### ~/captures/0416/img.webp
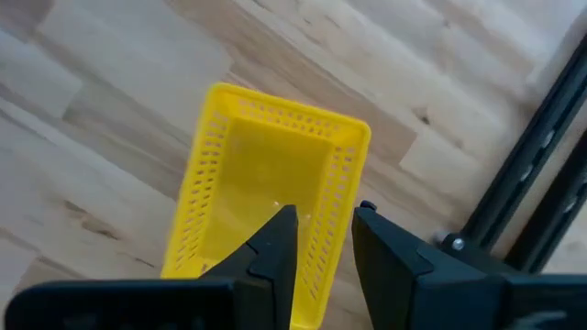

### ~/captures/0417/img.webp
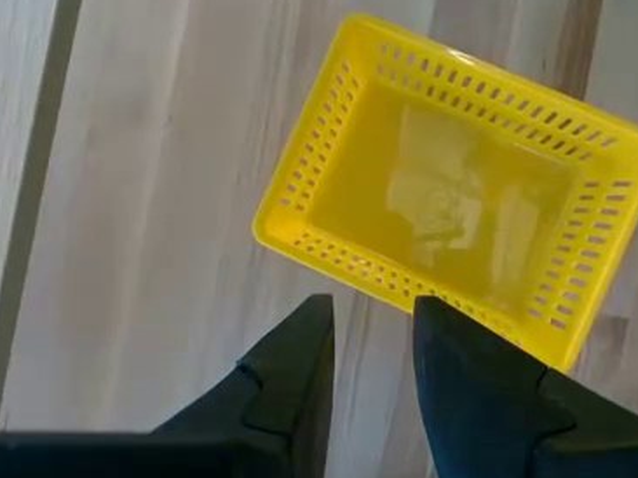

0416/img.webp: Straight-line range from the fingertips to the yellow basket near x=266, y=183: 0.15 m.
